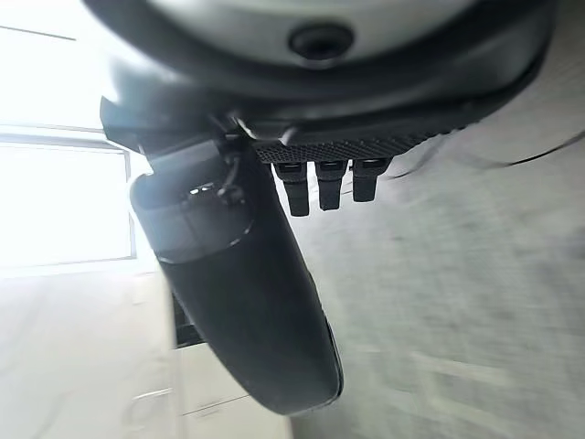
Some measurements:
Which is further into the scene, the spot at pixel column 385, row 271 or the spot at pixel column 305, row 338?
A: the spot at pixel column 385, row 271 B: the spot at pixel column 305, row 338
A
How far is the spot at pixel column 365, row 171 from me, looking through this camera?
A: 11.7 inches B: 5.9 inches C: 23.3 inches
B
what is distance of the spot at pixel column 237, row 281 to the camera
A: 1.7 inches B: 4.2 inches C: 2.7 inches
C
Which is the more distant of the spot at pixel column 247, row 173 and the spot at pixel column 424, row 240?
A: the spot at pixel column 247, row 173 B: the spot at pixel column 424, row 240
B
